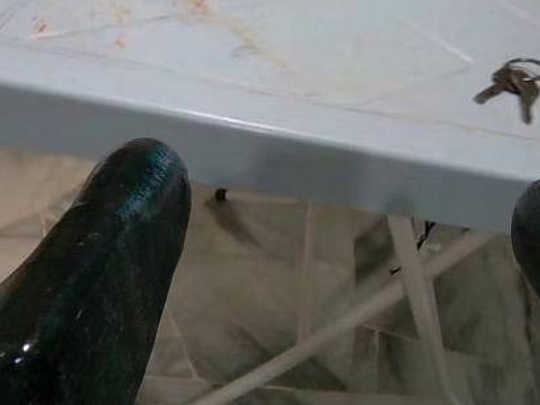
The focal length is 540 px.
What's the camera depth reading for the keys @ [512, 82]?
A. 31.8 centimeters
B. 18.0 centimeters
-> A.
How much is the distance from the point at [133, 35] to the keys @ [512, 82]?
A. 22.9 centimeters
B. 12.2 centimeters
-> A.
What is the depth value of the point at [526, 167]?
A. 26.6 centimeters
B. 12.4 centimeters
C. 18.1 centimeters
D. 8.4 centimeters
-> A.
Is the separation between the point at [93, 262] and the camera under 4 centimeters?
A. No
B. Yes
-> A.
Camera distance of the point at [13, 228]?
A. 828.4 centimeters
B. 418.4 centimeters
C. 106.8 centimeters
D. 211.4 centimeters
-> C.
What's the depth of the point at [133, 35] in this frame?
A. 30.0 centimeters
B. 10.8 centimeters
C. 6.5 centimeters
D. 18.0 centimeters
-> A.
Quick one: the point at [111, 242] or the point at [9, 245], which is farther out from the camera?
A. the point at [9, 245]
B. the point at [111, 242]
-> A.
